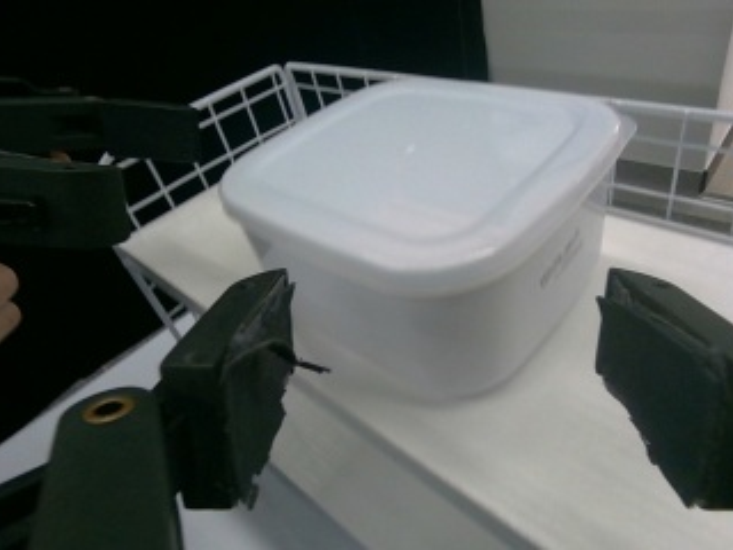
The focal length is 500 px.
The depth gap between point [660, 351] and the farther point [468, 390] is 8.3 cm.
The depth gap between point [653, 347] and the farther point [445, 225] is 5.9 cm.
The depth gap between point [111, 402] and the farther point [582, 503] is 6.3 cm.
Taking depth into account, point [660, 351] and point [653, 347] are 0.2 cm apart.
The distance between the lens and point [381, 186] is 16.2 cm.
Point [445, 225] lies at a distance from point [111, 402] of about 9.4 cm.
